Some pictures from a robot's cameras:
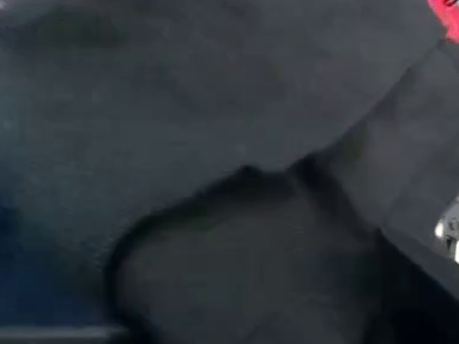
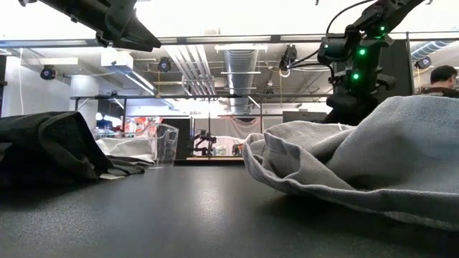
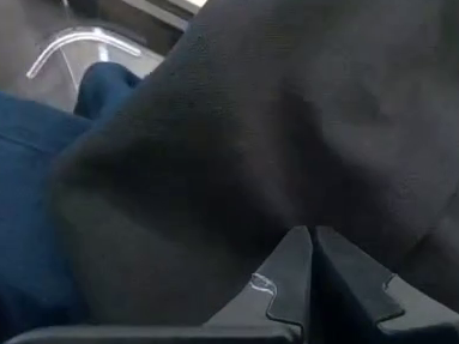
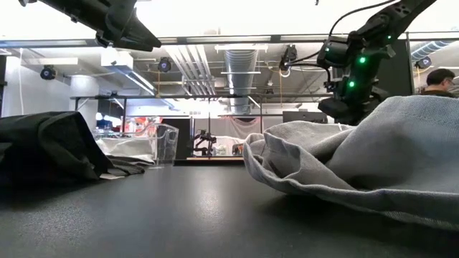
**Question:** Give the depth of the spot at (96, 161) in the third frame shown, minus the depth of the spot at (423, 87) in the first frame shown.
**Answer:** -2.9 cm

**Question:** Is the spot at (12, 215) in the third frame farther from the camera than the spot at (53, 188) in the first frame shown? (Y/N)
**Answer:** Y

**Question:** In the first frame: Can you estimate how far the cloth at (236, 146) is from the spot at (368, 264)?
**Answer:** around 4.6 cm

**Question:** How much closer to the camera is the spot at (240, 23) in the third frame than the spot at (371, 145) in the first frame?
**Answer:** 2.4 cm

